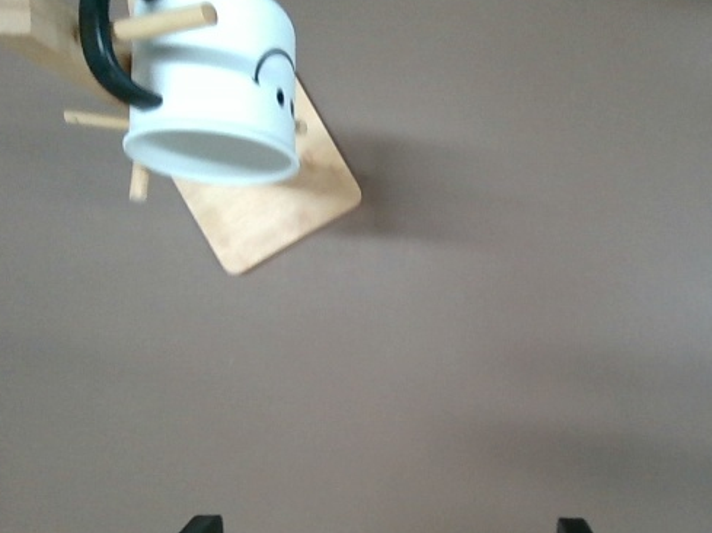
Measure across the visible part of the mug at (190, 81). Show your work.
Real size ≈ 10.0 cm
Endpoints: (98, 81), (294, 81)
Size in pixels = 294 − 98 = 196 px
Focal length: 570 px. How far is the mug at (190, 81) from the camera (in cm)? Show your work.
Distance from the camera = focal length × real size ÷ size in pixels = 570 × 10.0 ÷ 196 = 29.1 cm
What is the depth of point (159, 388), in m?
0.595
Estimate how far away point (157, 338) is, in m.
0.591
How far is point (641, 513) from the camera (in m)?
0.587
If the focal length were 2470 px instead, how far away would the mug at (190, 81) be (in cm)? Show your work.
Distance from the camera = focal length × real size ÷ size in pixels = 2470 × 10.0 ÷ 196 = 126.0 cm
